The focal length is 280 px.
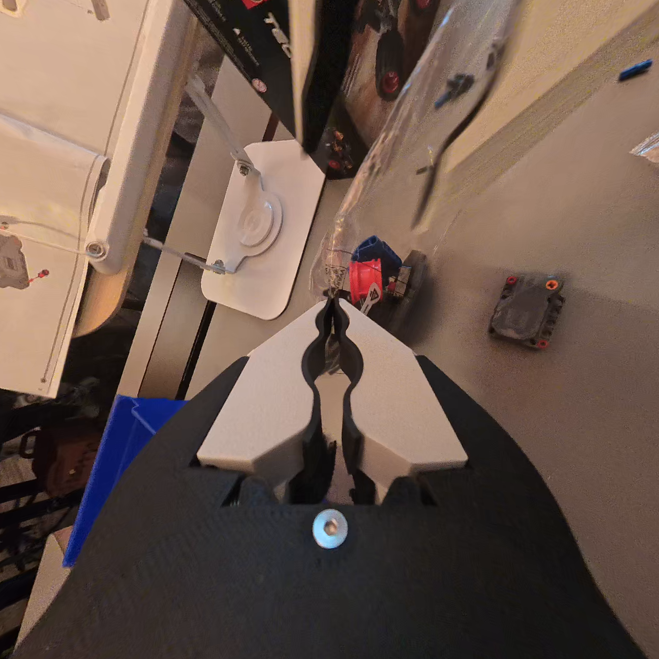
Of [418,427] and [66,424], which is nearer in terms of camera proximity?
[418,427]

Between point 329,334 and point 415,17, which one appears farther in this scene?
point 415,17

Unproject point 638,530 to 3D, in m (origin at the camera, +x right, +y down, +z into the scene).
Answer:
(0.195, 0.127, 0.175)

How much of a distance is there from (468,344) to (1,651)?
3038mm

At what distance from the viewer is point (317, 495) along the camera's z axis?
0.279m

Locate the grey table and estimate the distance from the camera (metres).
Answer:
(543, 433), 0.205 metres

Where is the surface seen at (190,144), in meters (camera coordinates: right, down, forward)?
(-0.816, -1.077, 1.687)

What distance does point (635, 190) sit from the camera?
0.196 meters

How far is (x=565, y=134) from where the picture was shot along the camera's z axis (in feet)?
0.726

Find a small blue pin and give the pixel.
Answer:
(635, 69)

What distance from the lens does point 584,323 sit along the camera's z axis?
0.201 metres

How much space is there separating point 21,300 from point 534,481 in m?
0.307

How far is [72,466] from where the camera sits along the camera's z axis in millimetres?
1681

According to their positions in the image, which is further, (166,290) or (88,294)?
(166,290)

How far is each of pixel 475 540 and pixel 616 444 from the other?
0.220 m

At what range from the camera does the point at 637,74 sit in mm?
203

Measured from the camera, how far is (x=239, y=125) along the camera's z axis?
1.403 ft

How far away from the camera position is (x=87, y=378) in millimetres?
1851

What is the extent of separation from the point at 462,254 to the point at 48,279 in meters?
0.325

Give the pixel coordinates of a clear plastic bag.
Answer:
[382, 154]
